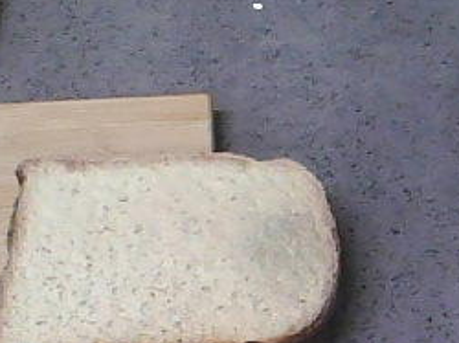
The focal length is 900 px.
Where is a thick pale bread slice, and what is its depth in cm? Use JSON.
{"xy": [160, 268], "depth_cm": 36.7}
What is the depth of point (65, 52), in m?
0.50
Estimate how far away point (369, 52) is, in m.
0.50
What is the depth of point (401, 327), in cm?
38.3
